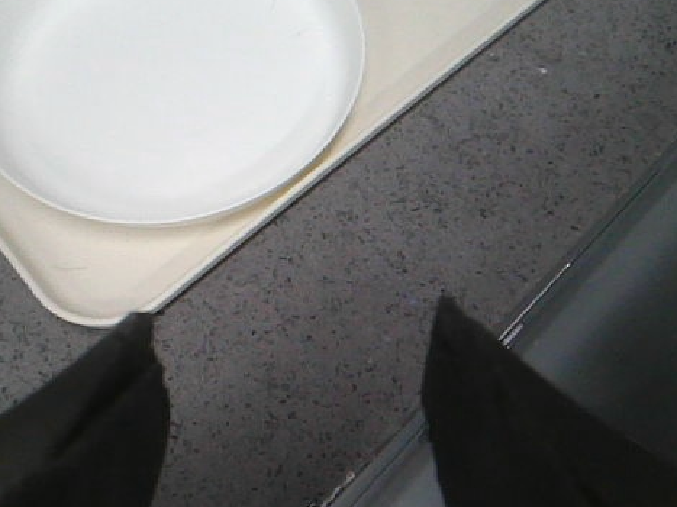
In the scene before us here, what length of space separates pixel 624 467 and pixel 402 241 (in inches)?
8.95

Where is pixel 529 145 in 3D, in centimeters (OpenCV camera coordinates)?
(8.6, -4.9, 32.4)

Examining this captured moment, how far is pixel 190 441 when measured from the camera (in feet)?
0.881

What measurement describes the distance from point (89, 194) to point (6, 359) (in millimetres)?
75

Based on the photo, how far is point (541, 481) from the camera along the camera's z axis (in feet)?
0.272

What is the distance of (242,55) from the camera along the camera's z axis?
1.121 feet

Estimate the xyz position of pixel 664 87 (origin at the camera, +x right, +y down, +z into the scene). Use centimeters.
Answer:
(15.2, -7.8, 33.8)

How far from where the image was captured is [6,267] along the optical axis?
29.7 cm

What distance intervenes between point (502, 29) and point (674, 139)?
9.3cm

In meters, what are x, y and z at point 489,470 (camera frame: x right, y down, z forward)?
(0.020, 0.028, 0.098)

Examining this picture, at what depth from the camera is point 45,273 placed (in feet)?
0.961

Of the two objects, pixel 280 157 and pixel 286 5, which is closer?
pixel 280 157

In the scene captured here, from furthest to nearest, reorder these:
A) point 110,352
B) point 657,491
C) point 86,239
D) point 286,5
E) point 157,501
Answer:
point 286,5
point 86,239
point 157,501
point 110,352
point 657,491

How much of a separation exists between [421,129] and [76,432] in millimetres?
267

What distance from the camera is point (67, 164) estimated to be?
313 mm

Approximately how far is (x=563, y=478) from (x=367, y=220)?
233 mm

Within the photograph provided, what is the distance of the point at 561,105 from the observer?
13.16 inches

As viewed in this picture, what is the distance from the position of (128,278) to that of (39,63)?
5.07 inches

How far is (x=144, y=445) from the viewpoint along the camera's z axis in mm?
104

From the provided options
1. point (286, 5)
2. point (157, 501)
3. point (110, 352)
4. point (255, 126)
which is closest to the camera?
point (110, 352)

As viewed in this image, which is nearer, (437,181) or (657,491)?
(657,491)

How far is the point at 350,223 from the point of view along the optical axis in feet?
1.009
